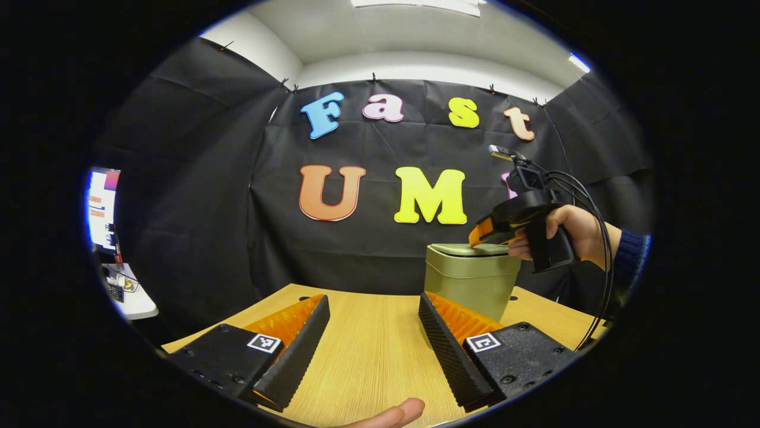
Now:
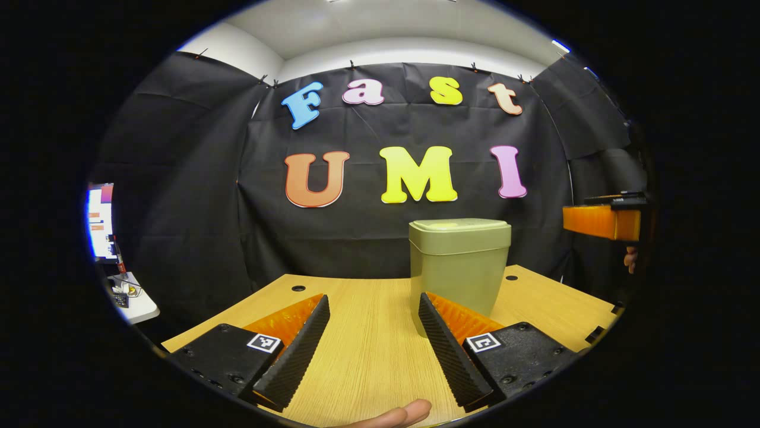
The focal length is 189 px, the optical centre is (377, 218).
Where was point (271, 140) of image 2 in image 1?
[287, 147]
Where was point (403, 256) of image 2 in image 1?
[413, 275]
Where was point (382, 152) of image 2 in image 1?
[398, 171]
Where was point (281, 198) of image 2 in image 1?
[293, 208]
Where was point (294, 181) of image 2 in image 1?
[308, 192]
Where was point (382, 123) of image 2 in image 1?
[400, 142]
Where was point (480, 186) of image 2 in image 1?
[489, 211]
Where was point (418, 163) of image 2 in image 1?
[432, 185]
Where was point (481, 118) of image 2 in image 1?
[495, 143]
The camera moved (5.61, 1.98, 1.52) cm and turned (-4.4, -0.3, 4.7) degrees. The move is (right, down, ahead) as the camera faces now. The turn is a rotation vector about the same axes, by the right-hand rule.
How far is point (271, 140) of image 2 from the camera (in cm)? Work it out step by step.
Same point in image 1: (287, 147)
Lens distortion: too large to triangulate
Depth ≈ 76.0 cm
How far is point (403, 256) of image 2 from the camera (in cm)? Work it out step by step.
Same point in image 1: (413, 275)
Lens distortion: too large to triangulate
Depth ≈ 78.6 cm
